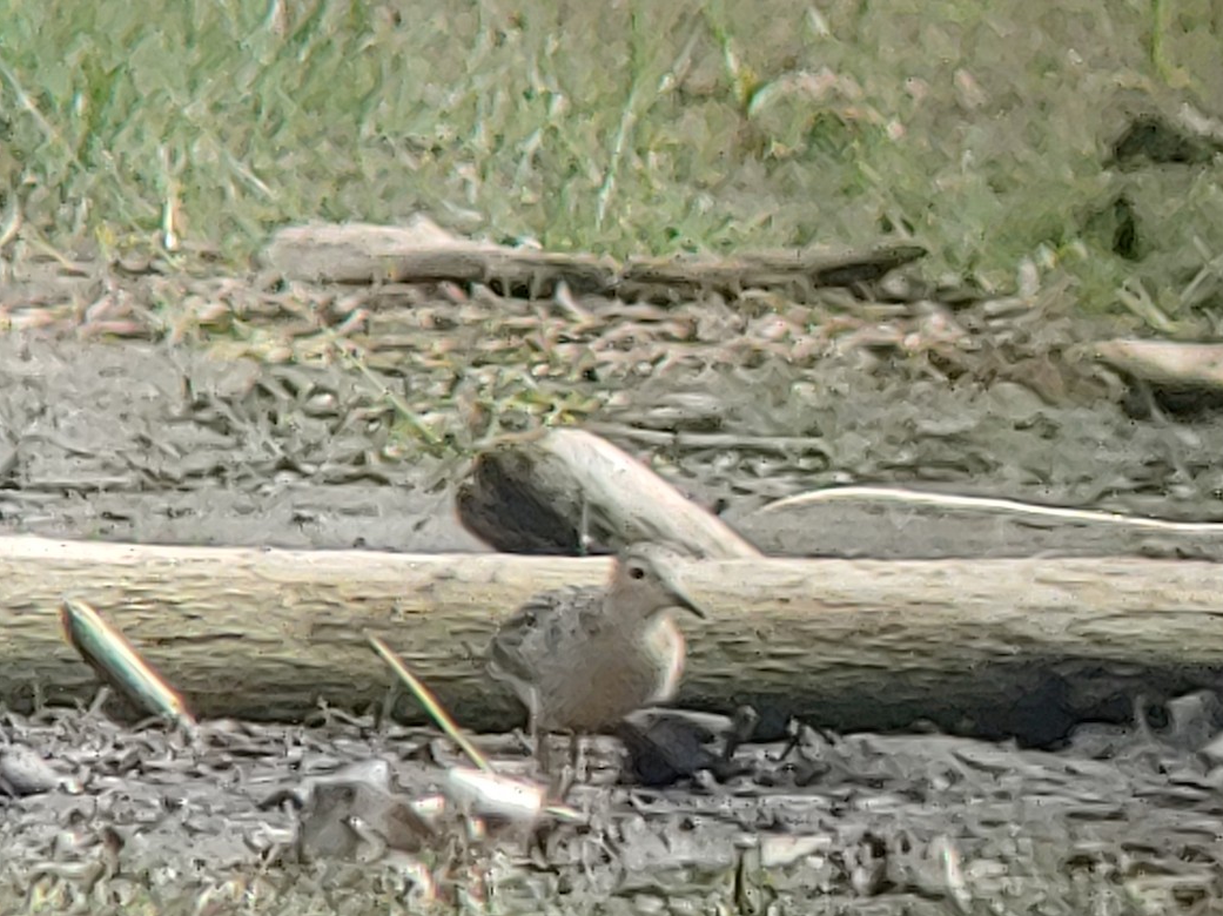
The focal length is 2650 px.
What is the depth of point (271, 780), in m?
1.474
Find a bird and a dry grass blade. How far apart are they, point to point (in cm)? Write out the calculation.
Bird: pixel (595, 650), depth: about 144.9 cm
Dry grass blade: pixel (430, 704), depth: about 144.9 cm
Difference across the image: about 9.4 cm
Depth difference = 144.9 - 144.9 = 0.0 cm
Straight-line distance = sqrt(difference across the image^2 + depth difference^2) = sqrt(9.4^2 + 0.0^2) = 9.4 cm
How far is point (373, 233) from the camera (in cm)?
152.4
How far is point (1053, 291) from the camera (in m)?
1.539
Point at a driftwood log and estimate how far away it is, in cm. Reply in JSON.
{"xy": [573, 269], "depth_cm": 153.8}
